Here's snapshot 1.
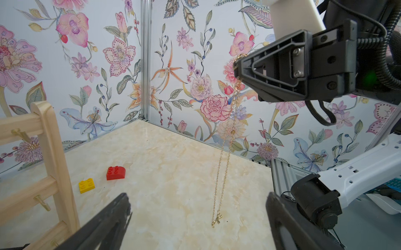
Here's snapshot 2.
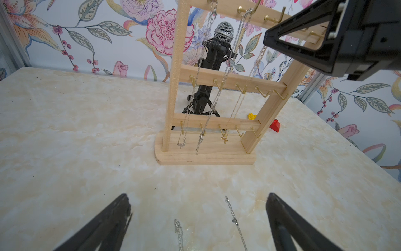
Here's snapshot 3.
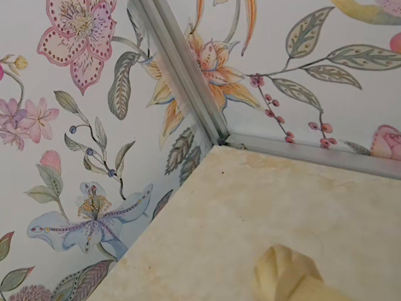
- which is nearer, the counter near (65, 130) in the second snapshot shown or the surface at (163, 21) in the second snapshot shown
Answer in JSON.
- {"result": "counter near (65, 130) in the second snapshot shown"}
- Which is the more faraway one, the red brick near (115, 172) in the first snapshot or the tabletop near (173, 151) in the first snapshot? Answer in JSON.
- {"result": "tabletop"}
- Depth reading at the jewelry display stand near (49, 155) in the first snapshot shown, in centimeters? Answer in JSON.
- {"result_cm": 17.6}
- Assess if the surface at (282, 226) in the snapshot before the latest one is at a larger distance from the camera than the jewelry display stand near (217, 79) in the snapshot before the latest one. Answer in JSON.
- {"result": false}
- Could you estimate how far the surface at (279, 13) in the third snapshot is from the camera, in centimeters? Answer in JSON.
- {"result_cm": 54.1}
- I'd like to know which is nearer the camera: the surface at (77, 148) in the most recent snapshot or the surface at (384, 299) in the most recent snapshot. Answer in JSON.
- {"result": "surface at (384, 299) in the most recent snapshot"}
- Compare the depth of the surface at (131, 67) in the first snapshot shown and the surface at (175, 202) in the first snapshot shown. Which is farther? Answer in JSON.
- {"result": "surface at (131, 67) in the first snapshot shown"}
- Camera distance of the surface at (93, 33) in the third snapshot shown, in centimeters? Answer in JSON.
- {"result_cm": 58.4}
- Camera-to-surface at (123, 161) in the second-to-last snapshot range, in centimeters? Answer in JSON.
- {"result_cm": 27.6}
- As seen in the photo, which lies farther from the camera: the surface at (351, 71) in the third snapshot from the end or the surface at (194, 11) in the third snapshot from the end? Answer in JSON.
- {"result": "surface at (194, 11) in the third snapshot from the end"}
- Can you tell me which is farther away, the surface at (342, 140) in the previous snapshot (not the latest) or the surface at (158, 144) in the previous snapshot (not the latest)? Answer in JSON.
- {"result": "surface at (342, 140) in the previous snapshot (not the latest)"}
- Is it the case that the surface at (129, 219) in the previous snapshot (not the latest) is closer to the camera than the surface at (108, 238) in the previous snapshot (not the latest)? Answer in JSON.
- {"result": false}
